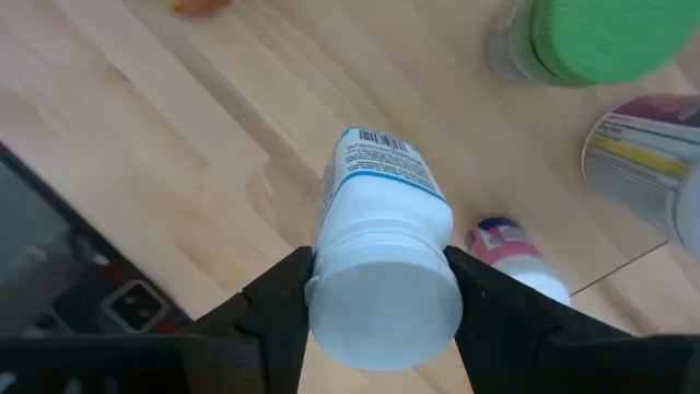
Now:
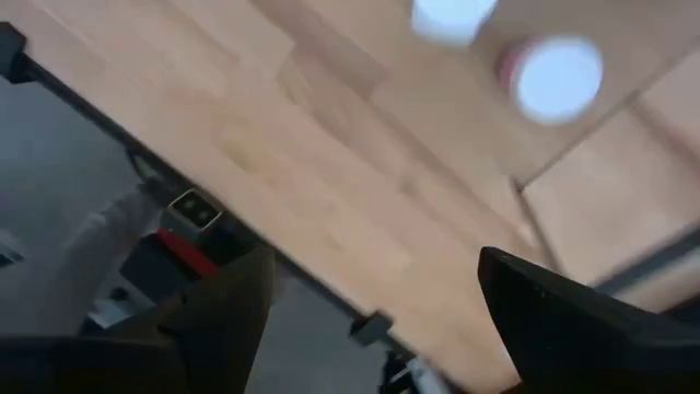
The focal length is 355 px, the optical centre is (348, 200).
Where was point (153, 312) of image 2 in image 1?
on the gripper
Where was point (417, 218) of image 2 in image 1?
hidden
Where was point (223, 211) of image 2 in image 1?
[169, 306]
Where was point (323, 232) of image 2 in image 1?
hidden
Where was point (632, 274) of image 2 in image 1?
out of view
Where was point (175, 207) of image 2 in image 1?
[114, 305]
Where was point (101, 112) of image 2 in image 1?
[47, 183]
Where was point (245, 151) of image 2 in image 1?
[201, 250]
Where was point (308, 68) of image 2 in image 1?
[280, 185]
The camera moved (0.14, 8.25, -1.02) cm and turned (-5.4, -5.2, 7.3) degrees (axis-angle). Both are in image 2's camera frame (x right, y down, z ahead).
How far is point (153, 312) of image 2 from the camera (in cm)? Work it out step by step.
Match in image 1: it moves with the camera, so can't triangulate
Depth by eye: about 6.5 cm
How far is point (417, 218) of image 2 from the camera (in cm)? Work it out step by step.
Match in image 1: hidden, so can't triangulate
Depth by eye: about 36.1 cm
